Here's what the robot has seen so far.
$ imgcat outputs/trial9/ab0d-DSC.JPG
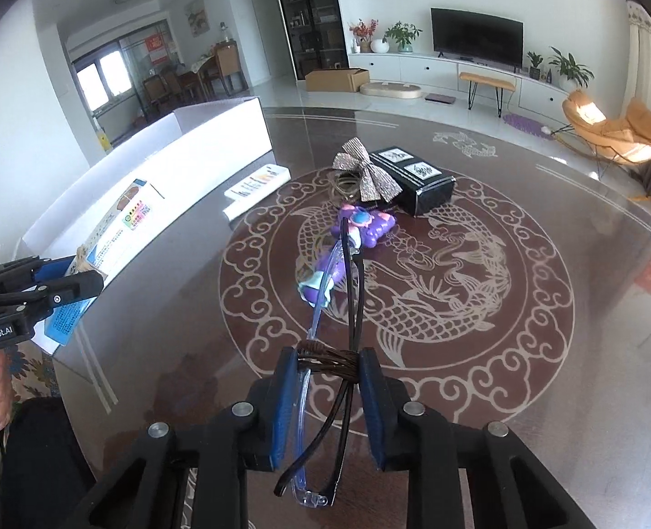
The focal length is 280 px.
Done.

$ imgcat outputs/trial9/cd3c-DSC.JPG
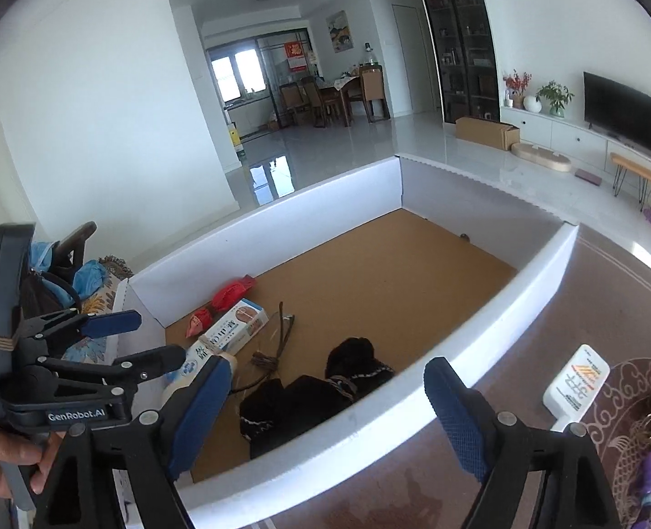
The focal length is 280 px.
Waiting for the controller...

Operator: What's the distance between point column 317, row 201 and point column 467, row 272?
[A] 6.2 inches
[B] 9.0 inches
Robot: [B]
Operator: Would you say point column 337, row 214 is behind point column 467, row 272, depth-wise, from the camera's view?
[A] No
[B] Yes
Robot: [B]
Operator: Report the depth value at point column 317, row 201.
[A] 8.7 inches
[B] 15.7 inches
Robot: [B]
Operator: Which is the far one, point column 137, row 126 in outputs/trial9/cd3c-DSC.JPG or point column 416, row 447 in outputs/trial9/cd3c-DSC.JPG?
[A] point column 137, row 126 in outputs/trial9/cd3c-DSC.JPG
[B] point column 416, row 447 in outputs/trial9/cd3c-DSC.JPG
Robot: [A]
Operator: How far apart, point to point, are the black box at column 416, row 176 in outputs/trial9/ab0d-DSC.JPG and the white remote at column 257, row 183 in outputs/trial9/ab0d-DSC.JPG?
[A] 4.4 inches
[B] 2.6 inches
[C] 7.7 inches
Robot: [C]
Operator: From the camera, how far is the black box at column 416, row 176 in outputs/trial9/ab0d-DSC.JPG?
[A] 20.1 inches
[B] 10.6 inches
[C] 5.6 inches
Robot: [B]
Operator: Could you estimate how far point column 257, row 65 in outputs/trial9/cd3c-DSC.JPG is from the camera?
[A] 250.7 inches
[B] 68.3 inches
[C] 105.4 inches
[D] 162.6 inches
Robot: [D]
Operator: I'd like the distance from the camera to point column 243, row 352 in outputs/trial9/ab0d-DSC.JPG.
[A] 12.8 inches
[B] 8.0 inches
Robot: [B]
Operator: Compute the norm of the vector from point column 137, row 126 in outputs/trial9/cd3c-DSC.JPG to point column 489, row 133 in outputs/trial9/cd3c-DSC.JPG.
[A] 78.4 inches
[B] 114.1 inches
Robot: [B]
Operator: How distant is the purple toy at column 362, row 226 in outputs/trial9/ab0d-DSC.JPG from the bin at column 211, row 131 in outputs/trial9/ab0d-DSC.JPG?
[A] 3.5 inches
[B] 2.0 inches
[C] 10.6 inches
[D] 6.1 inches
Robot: [C]
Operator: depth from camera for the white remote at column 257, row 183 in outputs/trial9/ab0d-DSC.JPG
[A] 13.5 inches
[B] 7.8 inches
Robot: [A]
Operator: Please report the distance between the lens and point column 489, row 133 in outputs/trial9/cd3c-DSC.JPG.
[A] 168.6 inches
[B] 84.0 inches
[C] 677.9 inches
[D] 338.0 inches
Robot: [B]
